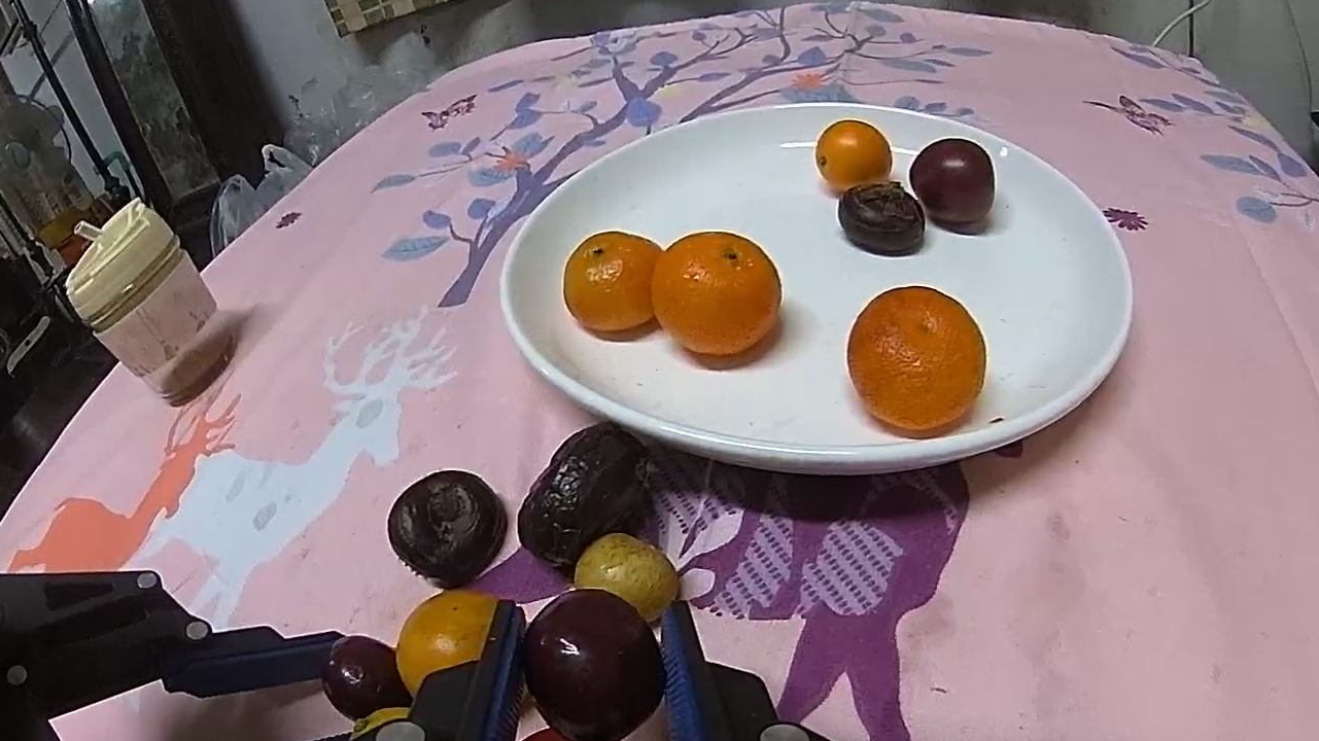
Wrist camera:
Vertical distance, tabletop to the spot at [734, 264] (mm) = 39
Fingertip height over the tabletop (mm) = 41
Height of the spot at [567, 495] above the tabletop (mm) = 32
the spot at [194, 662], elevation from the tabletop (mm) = 46
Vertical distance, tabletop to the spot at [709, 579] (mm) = 0
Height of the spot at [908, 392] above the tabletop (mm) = 24
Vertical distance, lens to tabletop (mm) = 159
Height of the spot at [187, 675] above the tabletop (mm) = 45
